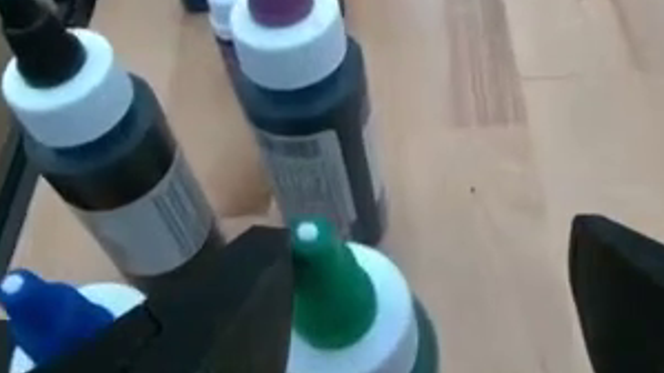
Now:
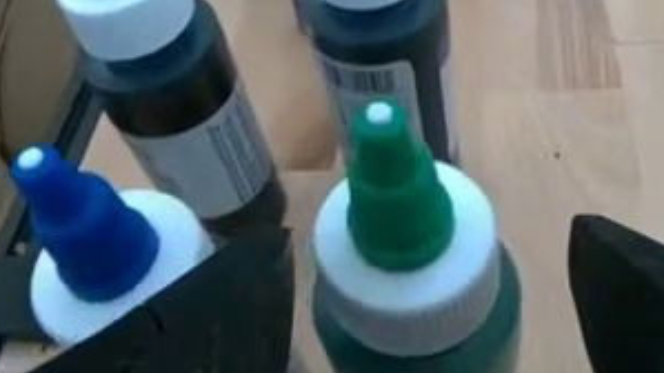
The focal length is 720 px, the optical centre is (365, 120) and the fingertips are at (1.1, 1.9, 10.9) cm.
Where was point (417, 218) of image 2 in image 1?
[346, 308]
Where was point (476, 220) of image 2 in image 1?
[395, 297]
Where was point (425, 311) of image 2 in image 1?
out of view
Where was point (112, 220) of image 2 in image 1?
[81, 322]
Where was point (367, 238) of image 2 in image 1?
[308, 328]
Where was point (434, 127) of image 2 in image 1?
[360, 185]
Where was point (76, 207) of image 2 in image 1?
[53, 320]
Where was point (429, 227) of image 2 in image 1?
[356, 313]
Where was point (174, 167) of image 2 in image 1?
[122, 235]
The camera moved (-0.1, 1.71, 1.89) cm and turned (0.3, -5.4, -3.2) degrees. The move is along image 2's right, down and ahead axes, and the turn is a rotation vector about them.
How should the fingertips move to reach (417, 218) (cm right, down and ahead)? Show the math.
In image 1: (346, 308)
Lens distortion: small
Corrected for the turn = (346, 308) rotated by (-0.3, 5.4, 3.2) degrees = (403, 313)
Disparity in y = 313 − 218 = 95 px
Pixels from centre = 313 − 120 = 193 px
Depth = (focal length × move down − pixels from centre × move ahead) / disparity = (720 × 1.71 − 193 × 1.89) / 95 = (1231.2 − 364.77) / 95 = 866.43 / 95 = 9.1 cm
Right of the camera = (x − centre x) × depth / focal length = (417 − 365) × 9.1 / 720 = 0.7 cm
Down from the camera = (y − centre y) × depth / focal length = (218 − 120) × 9.1 / 720 = 1.2 cm
From the fingertips = (right, down, depth) − fingertips = (0.7, 1.2, 9.1) − (1.1, 1.9, 10.9) = (-0.4, -0.7, -1.8) cm
Would closing now pinch that exact spot? maybe
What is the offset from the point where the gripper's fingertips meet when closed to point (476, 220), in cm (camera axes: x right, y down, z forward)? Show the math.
In image 1: (395, 297)
Lens distortion: small
Corrected for the turn = (395, 297) rotated by (-0.3, 5.4, 3.2) degrees = (453, 306)
Disparity in y = 306 − 220 = 86 px
Pixels from centre = 306 − 120 = 186 px
Depth = (focal length × move down − pixels from centre × move ahead) / disparity = (720 × 1.71 − 186 × 1.89) / 86 = (1231.2 − 351.54) / 86 = 879.66 / 86 = 10.2 cm
Right of the camera = (x − centre x) × depth / focal length = (476 − 365) × 10.2 / 720 = 1.6 cm
Down from the camera = (y − centre y) × depth / focal length = (220 − 120) × 10.2 / 720 = 1.4 cm
From the fingertips = (right, down, depth) − fingertips = (1.6, 1.4, 10.2) − (1.1, 1.9, 10.9) = (0.5, -0.5, -0.7) cm
Would closing now pinch that exact spot? yes
